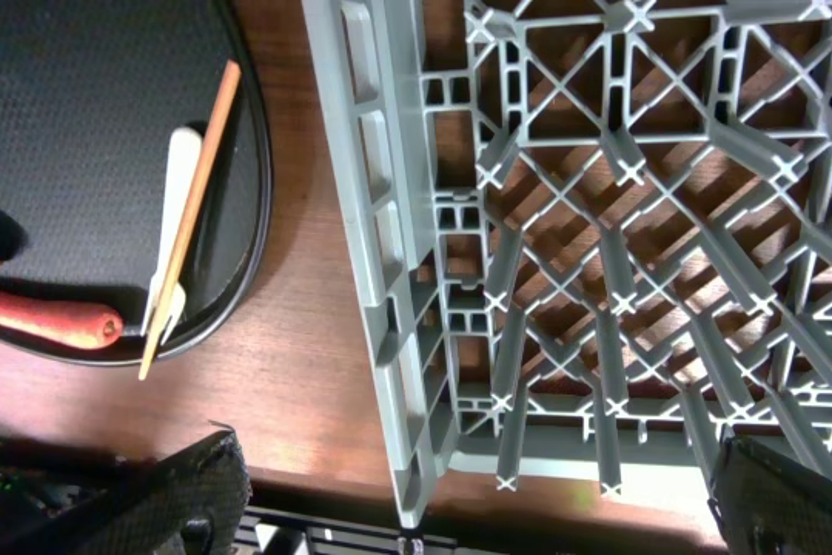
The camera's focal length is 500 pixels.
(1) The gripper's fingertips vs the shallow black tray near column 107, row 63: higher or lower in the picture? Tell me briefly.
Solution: The gripper's fingertips are lower in the picture.
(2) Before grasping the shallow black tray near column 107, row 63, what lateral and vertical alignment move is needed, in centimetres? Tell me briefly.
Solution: Move 22.1 centimeters left and 6.4 centimeters up.
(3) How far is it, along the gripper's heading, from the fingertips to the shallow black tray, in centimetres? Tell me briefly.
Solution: I'd say 24.3 centimeters.
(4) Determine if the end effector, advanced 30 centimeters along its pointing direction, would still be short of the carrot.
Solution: no
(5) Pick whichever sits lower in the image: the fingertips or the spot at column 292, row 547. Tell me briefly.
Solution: In the image, the spot at column 292, row 547 appears lower than the fingertips.
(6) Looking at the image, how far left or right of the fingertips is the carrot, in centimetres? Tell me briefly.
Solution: Roughly 28.0 centimeters left for the carrot.
